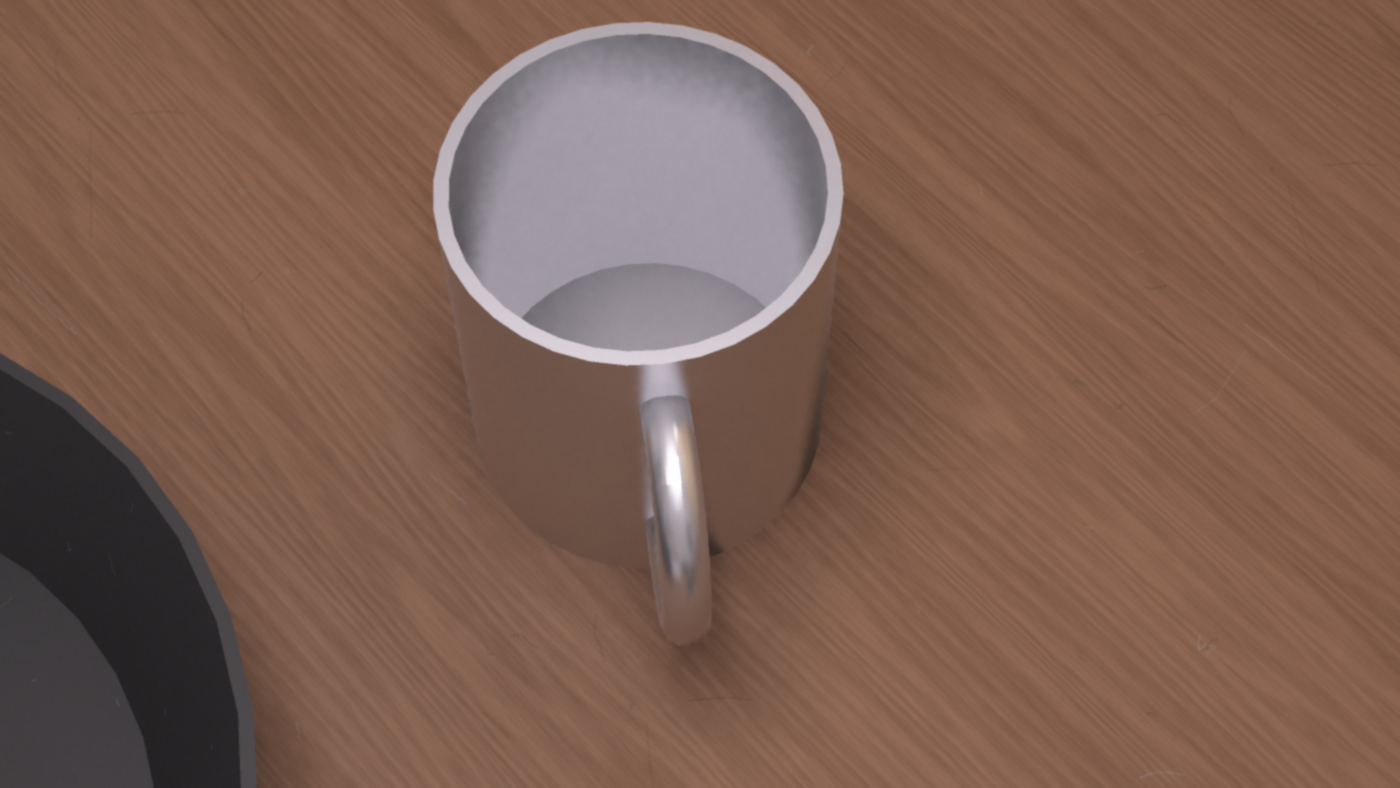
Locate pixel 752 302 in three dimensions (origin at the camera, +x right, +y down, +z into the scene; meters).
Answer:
(0.012, -0.021, 0.545)

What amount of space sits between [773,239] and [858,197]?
0.177ft

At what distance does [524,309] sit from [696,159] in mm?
61

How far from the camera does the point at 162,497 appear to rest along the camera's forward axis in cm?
47.3

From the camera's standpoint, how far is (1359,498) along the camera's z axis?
525 mm

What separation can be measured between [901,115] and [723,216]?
7.4 cm

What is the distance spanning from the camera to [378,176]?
22.32 inches

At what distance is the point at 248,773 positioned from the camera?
44.5 centimetres

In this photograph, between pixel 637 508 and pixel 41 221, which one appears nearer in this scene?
pixel 637 508

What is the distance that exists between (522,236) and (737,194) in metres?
0.049

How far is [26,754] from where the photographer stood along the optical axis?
1.608 ft

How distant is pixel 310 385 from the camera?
0.539m

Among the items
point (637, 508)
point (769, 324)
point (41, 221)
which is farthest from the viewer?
point (41, 221)

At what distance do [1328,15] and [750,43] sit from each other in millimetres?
147

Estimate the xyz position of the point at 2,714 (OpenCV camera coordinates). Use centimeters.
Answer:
(-14.8, 6.8, 49.5)

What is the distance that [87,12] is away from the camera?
591 millimetres

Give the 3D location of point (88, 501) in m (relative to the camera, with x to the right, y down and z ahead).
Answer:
(-0.128, 0.023, 0.489)

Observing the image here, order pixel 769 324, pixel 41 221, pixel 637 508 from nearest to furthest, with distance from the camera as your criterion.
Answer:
pixel 769 324, pixel 637 508, pixel 41 221

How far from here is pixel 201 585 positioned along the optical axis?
0.464 m

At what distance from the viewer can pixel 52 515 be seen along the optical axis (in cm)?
49.8

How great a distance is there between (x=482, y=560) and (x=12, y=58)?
18.6 cm

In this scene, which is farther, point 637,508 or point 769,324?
point 637,508
